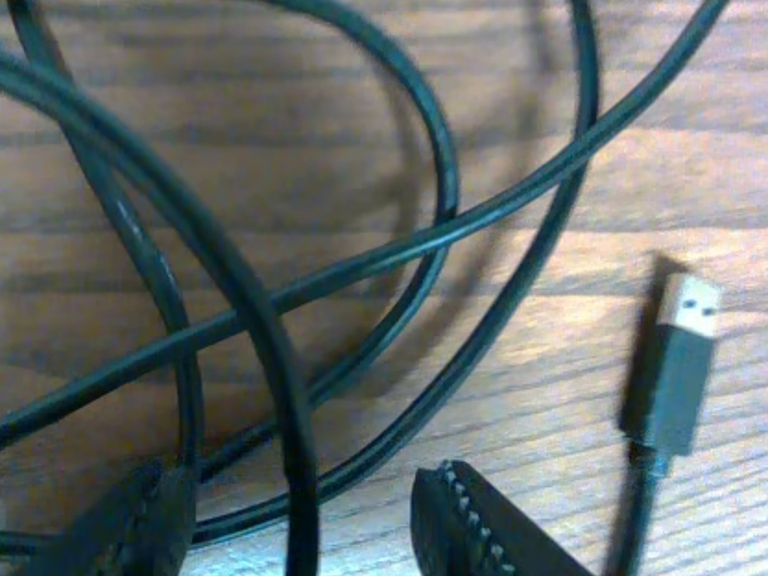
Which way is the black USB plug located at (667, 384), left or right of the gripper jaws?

The black USB plug located at (667, 384)? right.

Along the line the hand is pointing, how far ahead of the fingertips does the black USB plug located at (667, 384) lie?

0.038 m.

